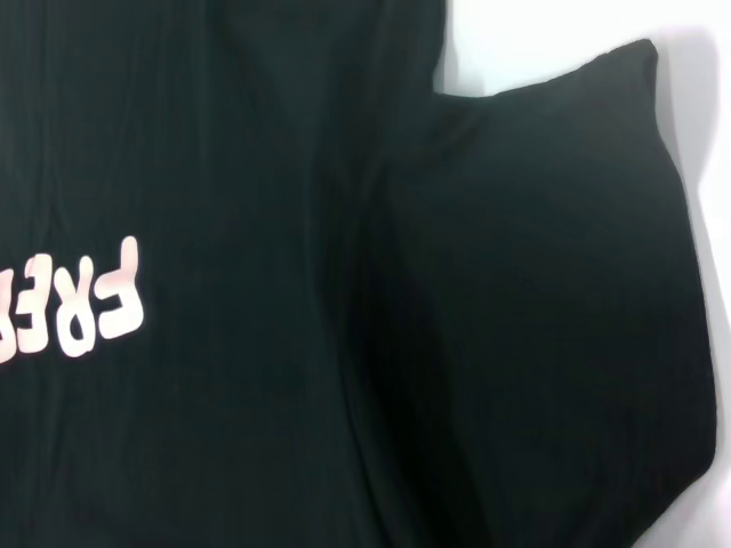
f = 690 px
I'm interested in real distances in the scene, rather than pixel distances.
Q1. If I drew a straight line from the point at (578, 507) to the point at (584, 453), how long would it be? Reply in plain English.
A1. Roughly 1.5 centimeters.

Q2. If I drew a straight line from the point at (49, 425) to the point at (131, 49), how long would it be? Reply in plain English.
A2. Roughly 19.7 centimeters.

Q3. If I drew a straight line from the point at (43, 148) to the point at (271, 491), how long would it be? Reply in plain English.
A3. Roughly 25.2 centimeters.

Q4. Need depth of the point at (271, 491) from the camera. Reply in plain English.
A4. Around 26.3 centimeters.

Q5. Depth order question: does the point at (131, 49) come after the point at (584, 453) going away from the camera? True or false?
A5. True

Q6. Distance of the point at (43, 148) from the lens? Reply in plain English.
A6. Somewhere near 39.7 centimeters.

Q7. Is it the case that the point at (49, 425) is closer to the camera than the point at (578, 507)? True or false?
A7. False

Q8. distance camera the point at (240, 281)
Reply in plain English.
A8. 28.9 centimeters or so.

